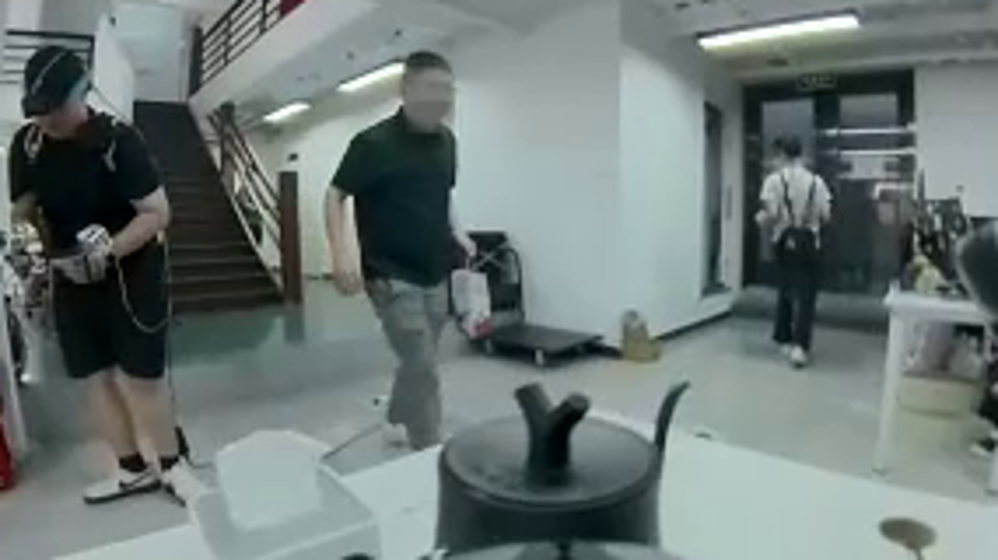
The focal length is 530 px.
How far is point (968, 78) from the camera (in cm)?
397.5
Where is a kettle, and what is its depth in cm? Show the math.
Location: (541, 481)
Opposite edges: (439, 469), (660, 469)
Apparent size = 660 - 439 = 221 px
True size ≈ 9.5 cm
Distance from the camera = focal length · true size / apparent size = 530 · 9.5 / 221 = 22.8 cm
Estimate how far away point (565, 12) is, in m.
3.870
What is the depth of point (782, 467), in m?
0.566
